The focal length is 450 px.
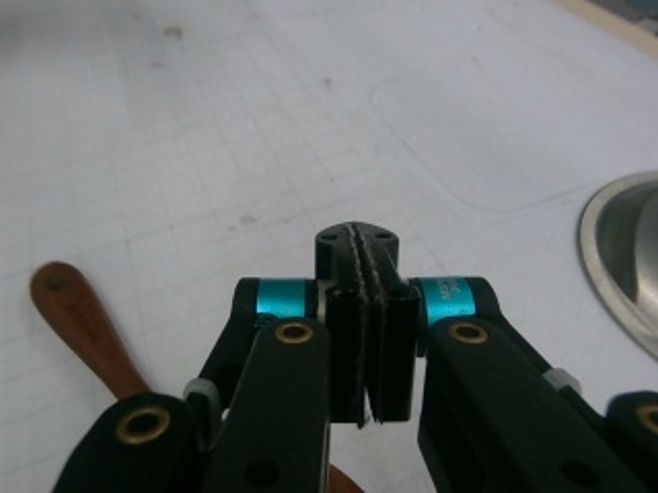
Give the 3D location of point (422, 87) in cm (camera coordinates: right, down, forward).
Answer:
(6.7, -11.6, 32.7)

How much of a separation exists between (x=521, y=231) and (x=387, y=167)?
0.271 ft

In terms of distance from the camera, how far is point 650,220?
0.24 m

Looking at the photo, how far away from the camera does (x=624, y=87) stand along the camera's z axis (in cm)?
33.1

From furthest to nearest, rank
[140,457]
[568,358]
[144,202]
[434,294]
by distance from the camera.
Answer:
[144,202] → [568,358] → [434,294] → [140,457]

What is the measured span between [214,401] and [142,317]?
0.499ft

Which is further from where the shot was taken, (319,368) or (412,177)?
(412,177)

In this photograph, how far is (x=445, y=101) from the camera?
12.44 inches

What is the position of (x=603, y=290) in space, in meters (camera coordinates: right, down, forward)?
(0.128, 0.021, 0.214)

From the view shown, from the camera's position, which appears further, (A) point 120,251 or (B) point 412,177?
(B) point 412,177

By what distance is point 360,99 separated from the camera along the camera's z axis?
316 mm

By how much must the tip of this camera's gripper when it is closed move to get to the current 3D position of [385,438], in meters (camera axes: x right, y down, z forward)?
(0.018, 0.067, 0.058)

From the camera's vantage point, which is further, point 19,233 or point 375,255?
point 19,233

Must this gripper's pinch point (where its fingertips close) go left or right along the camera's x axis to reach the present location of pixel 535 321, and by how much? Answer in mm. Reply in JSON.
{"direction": "right", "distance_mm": 89}

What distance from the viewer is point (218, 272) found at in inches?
8.60

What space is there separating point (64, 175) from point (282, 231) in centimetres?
14.2

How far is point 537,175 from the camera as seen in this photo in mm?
268

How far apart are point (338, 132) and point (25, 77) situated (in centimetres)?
25.1

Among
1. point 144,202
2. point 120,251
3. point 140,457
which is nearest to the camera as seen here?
point 140,457

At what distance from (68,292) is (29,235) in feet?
0.21

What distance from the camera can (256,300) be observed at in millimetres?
81

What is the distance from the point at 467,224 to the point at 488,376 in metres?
0.19

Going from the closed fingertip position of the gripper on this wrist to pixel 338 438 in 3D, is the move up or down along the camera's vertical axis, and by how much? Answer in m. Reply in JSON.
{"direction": "down", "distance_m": 0.066}

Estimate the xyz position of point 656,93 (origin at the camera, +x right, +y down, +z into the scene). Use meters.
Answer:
(0.232, -0.109, 0.326)

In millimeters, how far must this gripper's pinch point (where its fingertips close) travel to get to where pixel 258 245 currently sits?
124

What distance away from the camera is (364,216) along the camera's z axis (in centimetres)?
24.4

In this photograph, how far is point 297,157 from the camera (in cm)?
27.5
